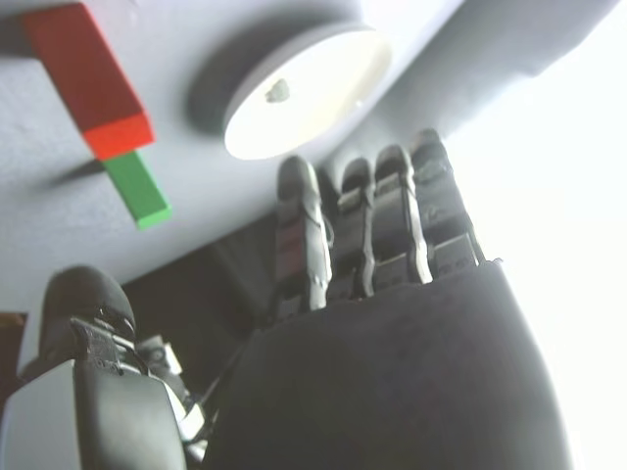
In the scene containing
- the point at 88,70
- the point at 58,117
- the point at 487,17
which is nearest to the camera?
the point at 88,70

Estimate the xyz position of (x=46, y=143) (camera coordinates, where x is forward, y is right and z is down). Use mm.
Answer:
(208, -190, -70)

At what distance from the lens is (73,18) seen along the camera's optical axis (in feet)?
0.459

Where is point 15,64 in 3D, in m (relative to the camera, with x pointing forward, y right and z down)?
(0.149, -0.154, -0.090)

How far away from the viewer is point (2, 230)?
0.266 metres

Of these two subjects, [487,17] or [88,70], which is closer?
[88,70]

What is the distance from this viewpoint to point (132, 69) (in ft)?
0.635

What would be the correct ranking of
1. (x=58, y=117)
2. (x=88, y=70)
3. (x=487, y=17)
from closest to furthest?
(x=88, y=70) < (x=58, y=117) < (x=487, y=17)

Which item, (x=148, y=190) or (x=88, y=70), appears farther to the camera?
(x=148, y=190)

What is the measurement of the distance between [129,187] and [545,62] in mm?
477

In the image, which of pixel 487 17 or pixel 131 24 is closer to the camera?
pixel 131 24

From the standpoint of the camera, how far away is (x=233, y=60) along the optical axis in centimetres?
24.0

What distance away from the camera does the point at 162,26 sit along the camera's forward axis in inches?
7.03

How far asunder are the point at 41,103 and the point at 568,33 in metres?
0.488

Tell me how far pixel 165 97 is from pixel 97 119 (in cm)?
11.7

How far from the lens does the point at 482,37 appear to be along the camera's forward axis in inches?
16.04

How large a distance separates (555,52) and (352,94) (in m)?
0.246

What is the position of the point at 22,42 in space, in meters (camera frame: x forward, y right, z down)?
(0.142, -0.144, -0.095)

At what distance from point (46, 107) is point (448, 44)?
0.456 meters

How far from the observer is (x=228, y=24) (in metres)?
0.206

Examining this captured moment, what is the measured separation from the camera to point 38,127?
193 millimetres

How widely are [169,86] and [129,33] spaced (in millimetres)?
57

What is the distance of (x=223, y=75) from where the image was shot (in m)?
0.251
